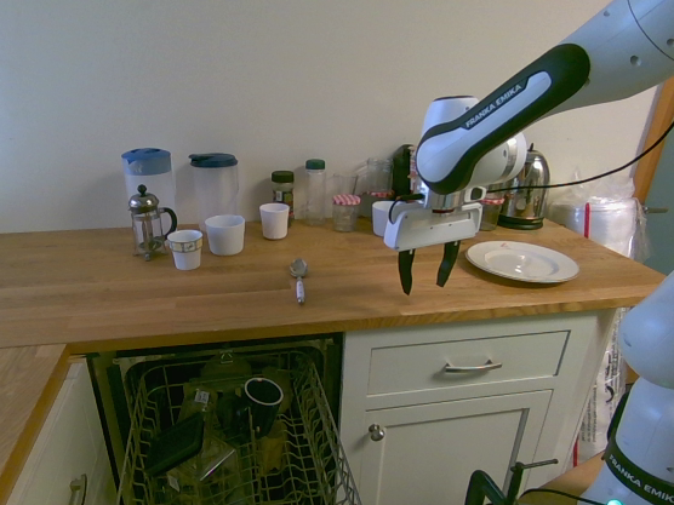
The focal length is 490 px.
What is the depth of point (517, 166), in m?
0.730
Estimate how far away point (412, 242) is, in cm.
85.6
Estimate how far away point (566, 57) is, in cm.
54.7
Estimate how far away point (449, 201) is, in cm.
82.2
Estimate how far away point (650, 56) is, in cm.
51.5
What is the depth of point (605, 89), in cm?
55.1
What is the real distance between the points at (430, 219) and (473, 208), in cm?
9.1
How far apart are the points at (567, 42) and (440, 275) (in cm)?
47.5
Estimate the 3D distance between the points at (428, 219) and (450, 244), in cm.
9.0
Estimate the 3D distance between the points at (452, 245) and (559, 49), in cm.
40.8
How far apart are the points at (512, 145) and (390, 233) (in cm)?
23.0
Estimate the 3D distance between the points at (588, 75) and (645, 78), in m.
0.059
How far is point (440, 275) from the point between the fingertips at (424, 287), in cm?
4.3
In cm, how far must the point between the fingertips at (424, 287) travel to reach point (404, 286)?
5.0
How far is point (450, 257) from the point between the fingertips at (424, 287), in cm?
7.4
